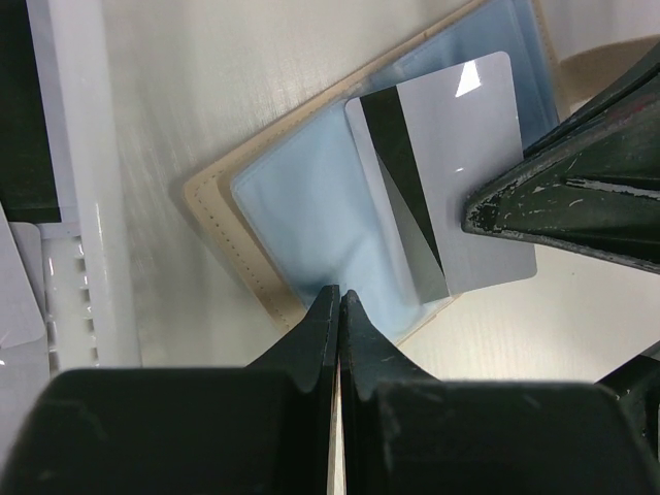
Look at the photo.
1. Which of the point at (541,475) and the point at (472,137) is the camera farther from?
The point at (472,137) is further.
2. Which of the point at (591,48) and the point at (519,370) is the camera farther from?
The point at (519,370) is further.
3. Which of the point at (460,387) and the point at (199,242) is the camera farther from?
The point at (199,242) is further.
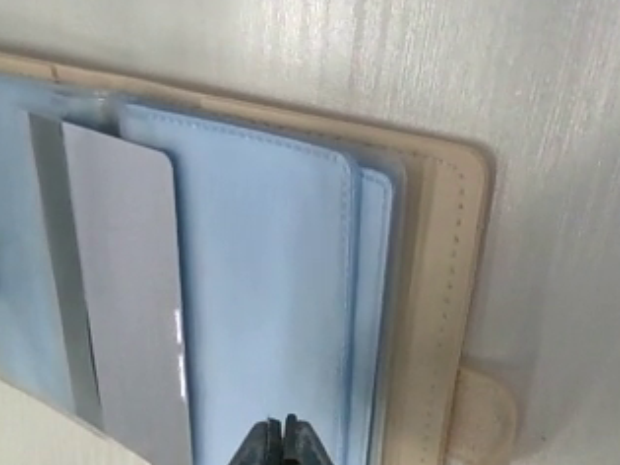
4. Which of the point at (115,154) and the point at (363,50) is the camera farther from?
The point at (115,154) is further.
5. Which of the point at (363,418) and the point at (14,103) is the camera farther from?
The point at (14,103) is further.
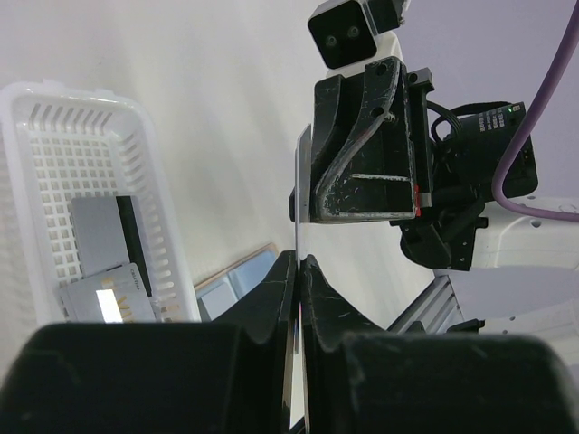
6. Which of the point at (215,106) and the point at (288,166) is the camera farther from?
The point at (288,166) is further.
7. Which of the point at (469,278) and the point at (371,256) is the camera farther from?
The point at (469,278) is further.
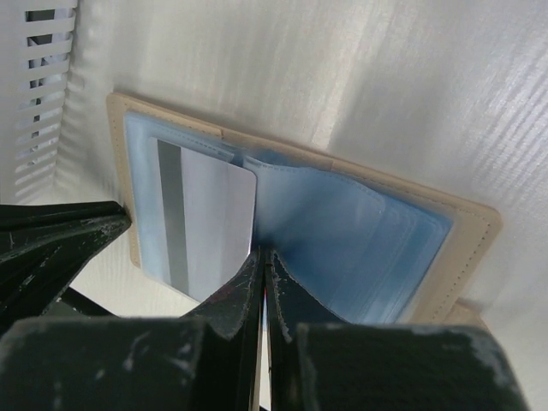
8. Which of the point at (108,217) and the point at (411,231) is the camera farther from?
The point at (108,217) is further.
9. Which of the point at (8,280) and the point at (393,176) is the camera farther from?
The point at (8,280) is further.
